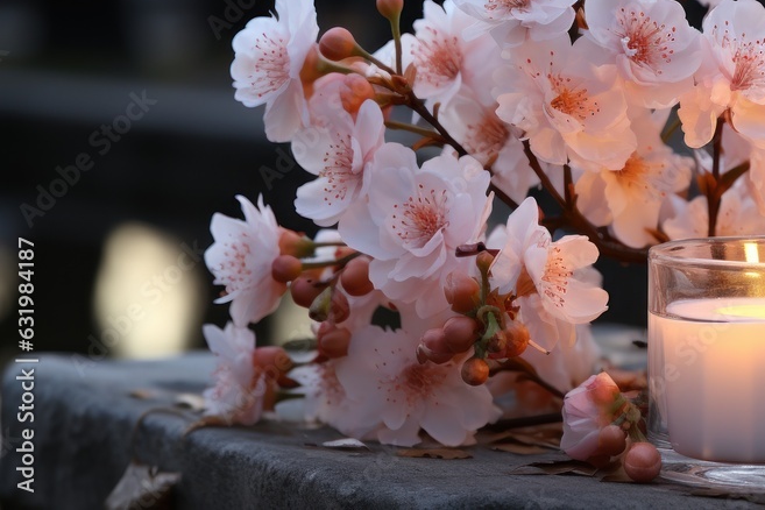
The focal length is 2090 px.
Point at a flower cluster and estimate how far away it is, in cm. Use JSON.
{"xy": [567, 156], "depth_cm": 56.7}
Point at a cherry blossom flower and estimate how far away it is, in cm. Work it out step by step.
Location: (418, 221)
Edge pixels: (397, 298), (446, 149)
Size in the image = √((446 - 397)² + (298 - 149)²) = 157 px
True size ≈ 4.2 cm
Distance = focal length · true size / size in the image = 2090 · 4.2 / 157 = 55.9 cm
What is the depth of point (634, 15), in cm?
55.6
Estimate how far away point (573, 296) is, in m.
0.570
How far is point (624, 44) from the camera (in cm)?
55.7
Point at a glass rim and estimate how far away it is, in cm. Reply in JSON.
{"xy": [724, 263], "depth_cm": 53.8}
